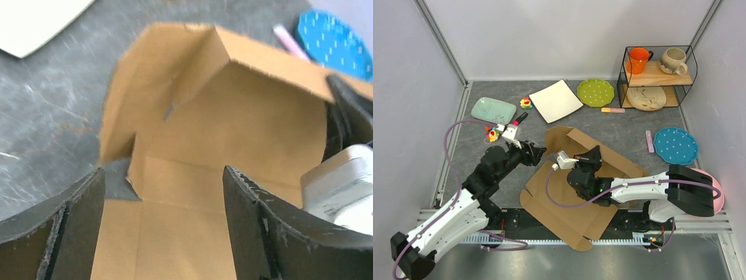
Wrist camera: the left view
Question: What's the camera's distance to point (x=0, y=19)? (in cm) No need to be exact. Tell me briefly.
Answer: Point (x=0, y=19) is at a depth of 35 cm.

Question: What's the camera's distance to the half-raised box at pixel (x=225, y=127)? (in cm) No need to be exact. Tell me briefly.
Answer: The half-raised box at pixel (x=225, y=127) is at a depth of 36 cm.

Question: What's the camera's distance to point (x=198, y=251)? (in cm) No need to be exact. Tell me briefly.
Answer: Point (x=198, y=251) is at a depth of 35 cm.

